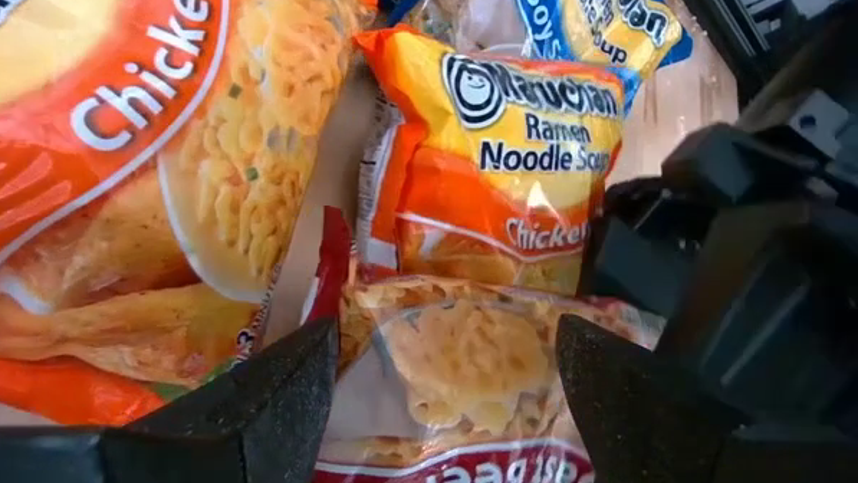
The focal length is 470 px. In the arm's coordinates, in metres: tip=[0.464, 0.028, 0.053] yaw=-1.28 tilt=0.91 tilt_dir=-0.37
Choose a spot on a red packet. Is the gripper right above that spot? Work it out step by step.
Red packet: pixel (470, 375)
Spot straight below the gripper: (420, 336)
Error right in the picture ~ 0.014 m
Error up in the picture ~ -0.009 m
Picture right, in the arm's axes = (cos(yaw), sin(yaw)) = (cos(-1.28), sin(-1.28)) = (0.287, -0.958)
Picture up, in the arm's axes = (-sin(yaw), cos(yaw)) = (0.958, 0.287)
Move = error right * picture right + error up * picture up = 0.014 * (0.287, -0.958) + (-0.009) * (0.958, 0.287) = (-0.005, -0.016) m
New position = tip + move = (0.464, 0.028) + (-0.005, -0.016) = (0.459, 0.012) m
Distance to move = sqrt((-0.005)**2 + (-0.016)**2) = 0.017 m
Lined up (within 0.02 m)? 0.017 < 0.02, so yes
